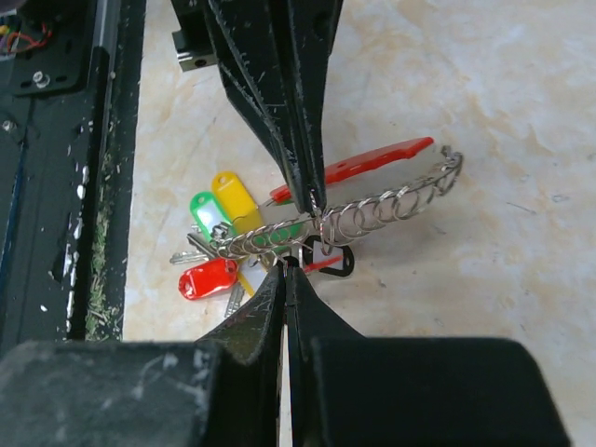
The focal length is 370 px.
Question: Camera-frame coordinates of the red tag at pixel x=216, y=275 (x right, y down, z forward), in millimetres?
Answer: (-55, 33, 249)

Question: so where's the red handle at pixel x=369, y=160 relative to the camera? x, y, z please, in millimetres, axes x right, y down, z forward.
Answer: (42, -39, 216)

